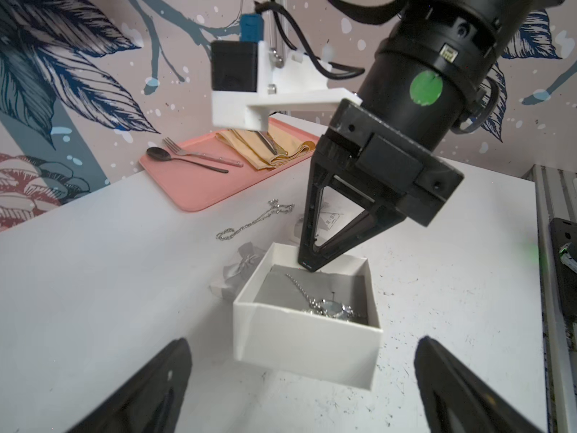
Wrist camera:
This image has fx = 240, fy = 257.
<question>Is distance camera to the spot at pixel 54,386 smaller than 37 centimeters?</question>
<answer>Yep</answer>
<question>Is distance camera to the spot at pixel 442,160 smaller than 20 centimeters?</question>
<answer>Yep</answer>
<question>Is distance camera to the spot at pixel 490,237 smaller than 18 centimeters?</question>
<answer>Nope</answer>
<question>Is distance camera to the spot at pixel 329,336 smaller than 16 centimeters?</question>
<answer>Yep</answer>
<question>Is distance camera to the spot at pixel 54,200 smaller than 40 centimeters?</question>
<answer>Nope</answer>
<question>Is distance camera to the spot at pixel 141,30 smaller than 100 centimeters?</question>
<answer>Yep</answer>
